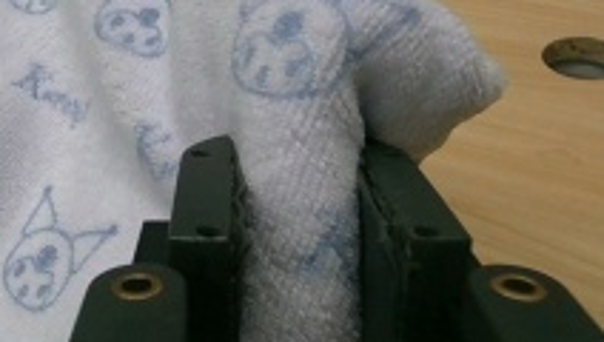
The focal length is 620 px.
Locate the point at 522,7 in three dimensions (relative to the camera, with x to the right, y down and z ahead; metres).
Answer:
(0.159, -0.120, 0.464)

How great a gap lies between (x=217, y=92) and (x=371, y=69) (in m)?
0.026

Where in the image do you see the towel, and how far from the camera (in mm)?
[61, 178], 124 mm

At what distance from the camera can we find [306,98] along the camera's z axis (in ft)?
0.292

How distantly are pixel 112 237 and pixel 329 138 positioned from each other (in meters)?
0.046

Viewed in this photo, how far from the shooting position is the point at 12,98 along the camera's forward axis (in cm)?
13.8

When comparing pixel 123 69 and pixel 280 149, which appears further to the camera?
pixel 123 69

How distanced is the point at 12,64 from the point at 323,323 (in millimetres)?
106

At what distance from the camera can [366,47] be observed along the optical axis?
0.092m

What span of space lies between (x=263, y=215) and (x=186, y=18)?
45 millimetres

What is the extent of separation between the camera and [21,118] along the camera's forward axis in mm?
135

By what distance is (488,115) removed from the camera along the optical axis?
37.7cm

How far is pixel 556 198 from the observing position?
32.6cm

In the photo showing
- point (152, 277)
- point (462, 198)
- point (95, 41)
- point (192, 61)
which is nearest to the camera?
point (152, 277)

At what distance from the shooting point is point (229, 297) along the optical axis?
7.5 cm

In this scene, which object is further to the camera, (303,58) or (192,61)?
(192,61)

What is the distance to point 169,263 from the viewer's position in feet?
0.240

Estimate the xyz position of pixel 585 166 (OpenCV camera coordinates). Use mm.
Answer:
(147, -3, 340)
